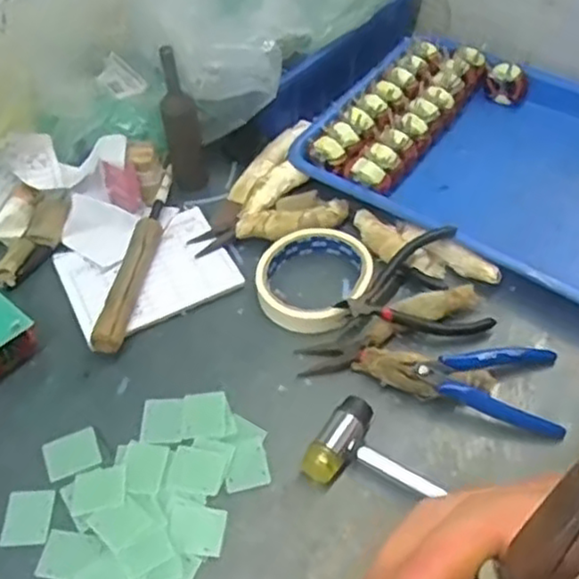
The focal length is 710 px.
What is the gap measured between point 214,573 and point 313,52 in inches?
17.98

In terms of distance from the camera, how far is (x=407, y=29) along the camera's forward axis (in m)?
0.779

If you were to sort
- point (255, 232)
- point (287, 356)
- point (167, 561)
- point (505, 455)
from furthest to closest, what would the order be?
point (255, 232)
point (287, 356)
point (505, 455)
point (167, 561)

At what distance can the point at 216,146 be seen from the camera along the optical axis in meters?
0.660

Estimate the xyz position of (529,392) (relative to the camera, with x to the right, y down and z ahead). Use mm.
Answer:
(174, 74, 507)

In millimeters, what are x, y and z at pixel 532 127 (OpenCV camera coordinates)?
(244, -163, 700)

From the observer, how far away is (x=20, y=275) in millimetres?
593

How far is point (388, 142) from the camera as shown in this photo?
2.057 ft

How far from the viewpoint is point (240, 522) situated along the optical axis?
18.12 inches

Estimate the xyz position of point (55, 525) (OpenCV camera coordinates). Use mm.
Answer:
(-151, 153, 466)

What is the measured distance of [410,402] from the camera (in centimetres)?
51.1

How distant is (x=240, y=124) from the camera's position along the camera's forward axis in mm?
656

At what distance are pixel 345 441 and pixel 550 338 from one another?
0.630ft

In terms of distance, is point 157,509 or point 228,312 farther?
point 228,312

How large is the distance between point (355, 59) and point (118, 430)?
44.2cm

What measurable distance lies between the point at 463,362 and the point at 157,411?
22.2 cm

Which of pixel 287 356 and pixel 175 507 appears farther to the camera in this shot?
pixel 287 356

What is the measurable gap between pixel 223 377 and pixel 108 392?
0.278 ft

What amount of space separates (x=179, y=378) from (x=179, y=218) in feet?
0.510

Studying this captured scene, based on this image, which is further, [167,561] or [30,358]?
[30,358]

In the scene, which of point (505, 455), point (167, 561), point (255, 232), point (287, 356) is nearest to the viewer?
point (167, 561)

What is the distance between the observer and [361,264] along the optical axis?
0.582 meters

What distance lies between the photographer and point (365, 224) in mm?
600
